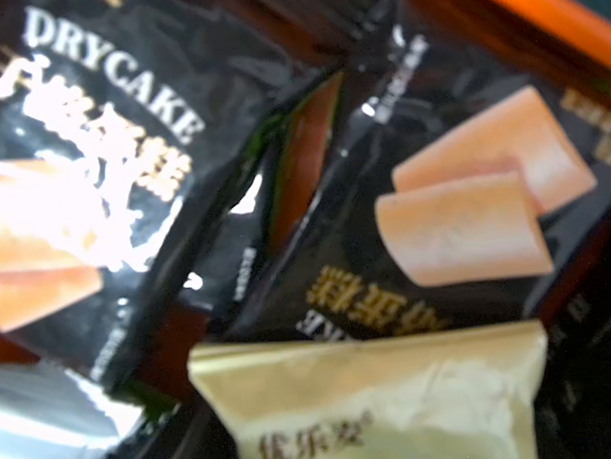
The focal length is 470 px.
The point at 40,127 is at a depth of 7 cm.
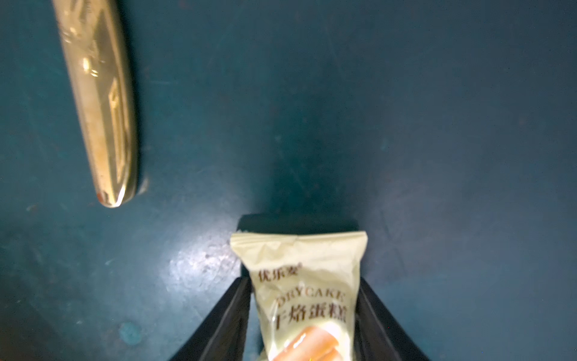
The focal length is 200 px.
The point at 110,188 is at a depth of 8 cm.
